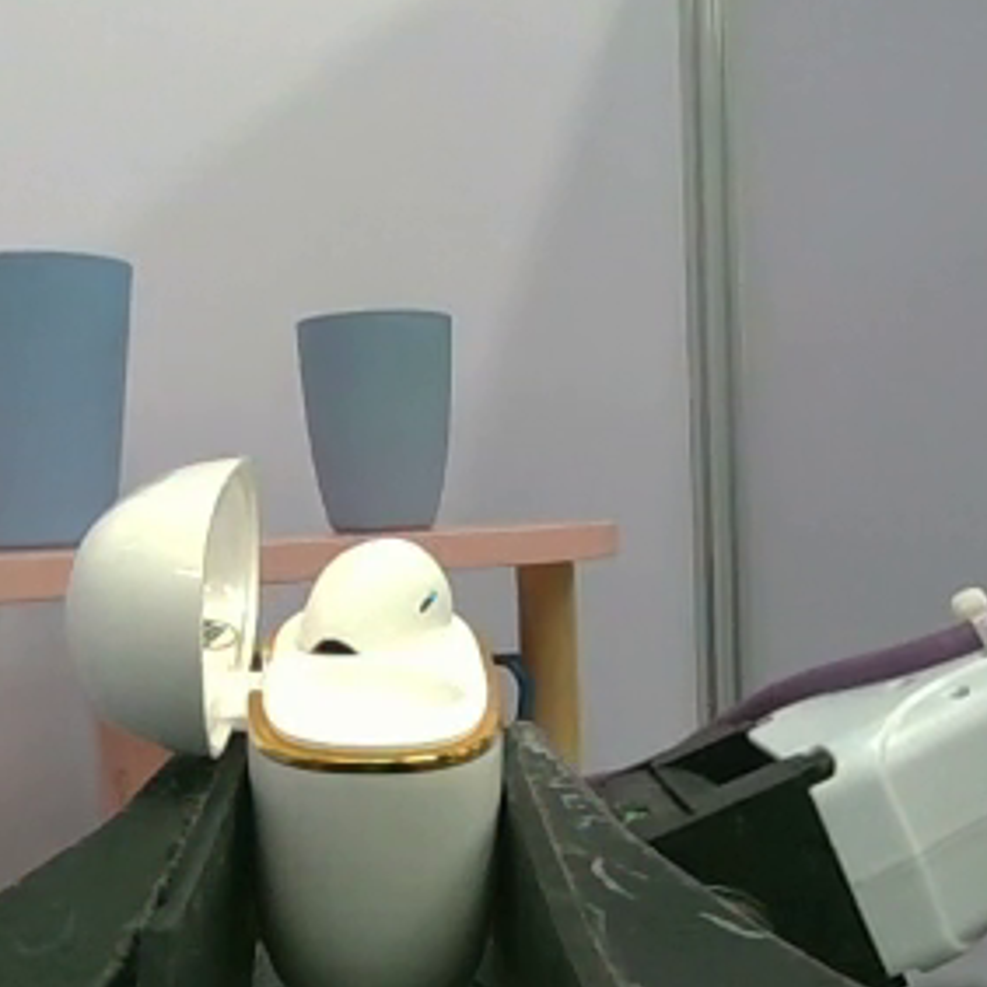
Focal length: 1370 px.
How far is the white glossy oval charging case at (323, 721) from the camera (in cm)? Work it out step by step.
Real size ≈ 5.2 cm
Edges: (158, 483), (482, 948)
Size in the image = sqrt((482 - 158)^2 + (948 - 483)^2) = 567 px
Distance = focal length * real size / size in the image = 1370 * 5.2 / 567 = 12.6 cm
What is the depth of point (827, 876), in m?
0.294
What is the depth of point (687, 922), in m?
0.090
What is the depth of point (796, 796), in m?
0.294
